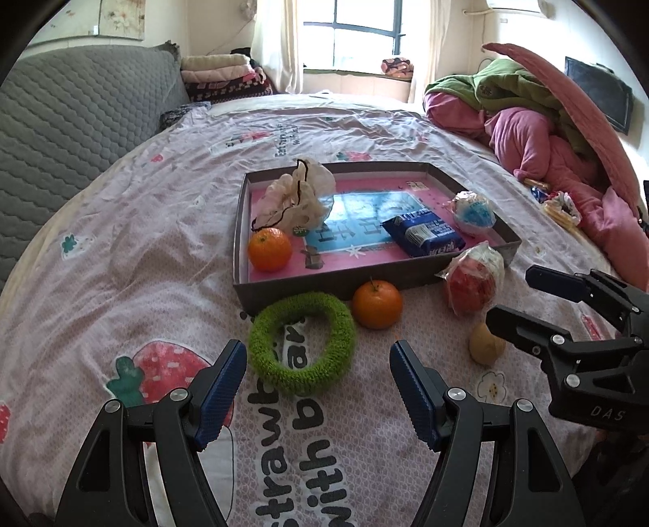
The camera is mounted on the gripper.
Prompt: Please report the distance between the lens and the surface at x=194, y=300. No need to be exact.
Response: 20 centimeters

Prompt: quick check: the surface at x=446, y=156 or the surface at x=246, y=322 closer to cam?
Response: the surface at x=246, y=322

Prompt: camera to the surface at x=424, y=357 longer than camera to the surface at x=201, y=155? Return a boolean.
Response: false

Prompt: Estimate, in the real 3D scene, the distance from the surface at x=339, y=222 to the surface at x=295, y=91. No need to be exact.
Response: 252 centimeters

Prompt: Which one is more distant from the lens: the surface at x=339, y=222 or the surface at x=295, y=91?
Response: the surface at x=295, y=91

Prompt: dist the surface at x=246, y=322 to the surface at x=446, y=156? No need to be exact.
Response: 57 centimeters

